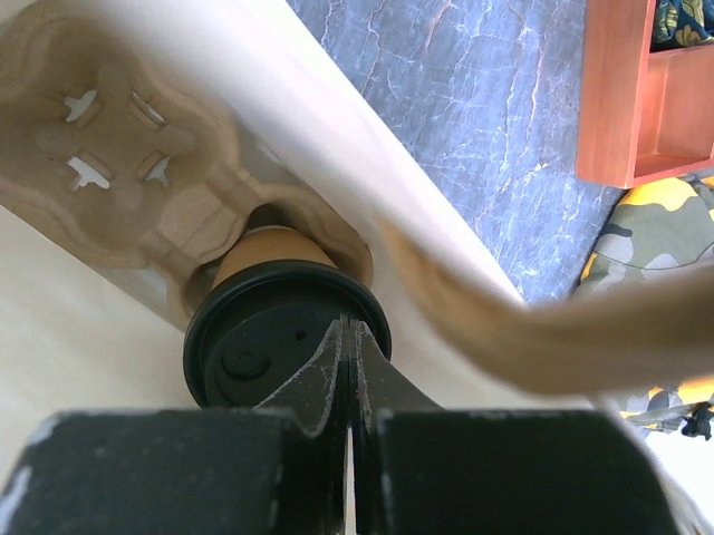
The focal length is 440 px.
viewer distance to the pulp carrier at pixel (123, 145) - 23.7 centimetres
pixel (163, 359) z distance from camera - 28.8 centimetres
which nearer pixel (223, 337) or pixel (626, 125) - pixel (223, 337)
